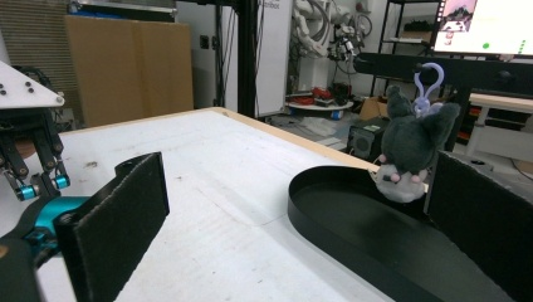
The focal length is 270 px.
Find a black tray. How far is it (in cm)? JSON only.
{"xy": [376, 233], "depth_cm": 31.8}
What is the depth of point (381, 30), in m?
3.112
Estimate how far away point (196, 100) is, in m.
2.598
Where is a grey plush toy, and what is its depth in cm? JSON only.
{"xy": [415, 135], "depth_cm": 28.1}
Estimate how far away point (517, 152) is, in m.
1.465
